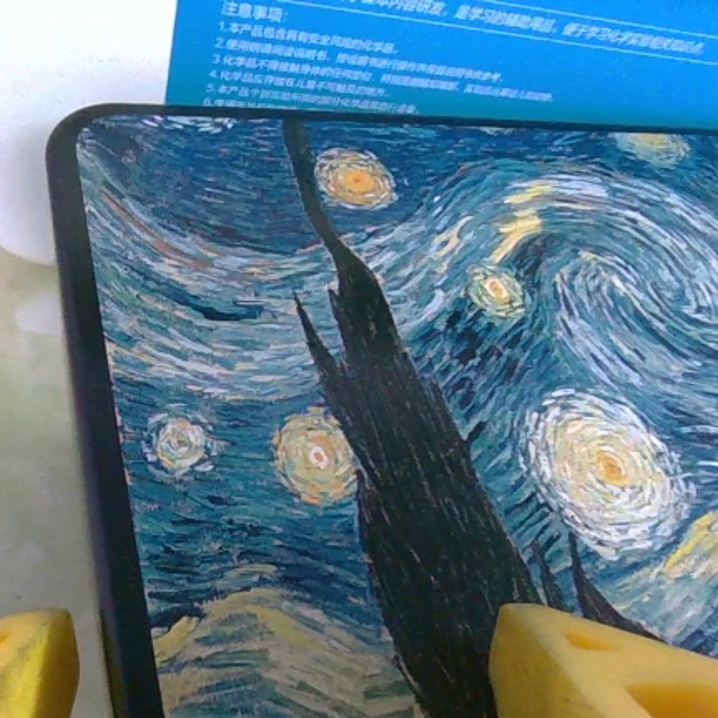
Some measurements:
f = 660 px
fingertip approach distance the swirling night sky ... 47 mm.
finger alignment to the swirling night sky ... Right 67 mm, up 17 mm.
